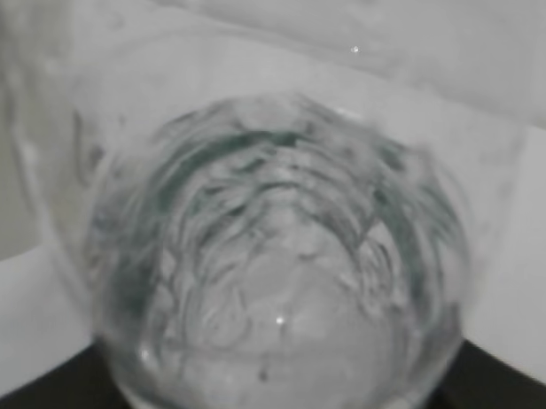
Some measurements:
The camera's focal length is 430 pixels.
Prompt: How far away does point (19, 277) sit from the point where this was shot? No need to be exact.
Response: 0.30 meters.

Prompt: At what distance from the camera does point (59, 314) appear? No need to be exact.
Response: 0.28 meters.

Prompt: distance camera point (518, 320)
No need to be exact.
Response: 0.27 meters.

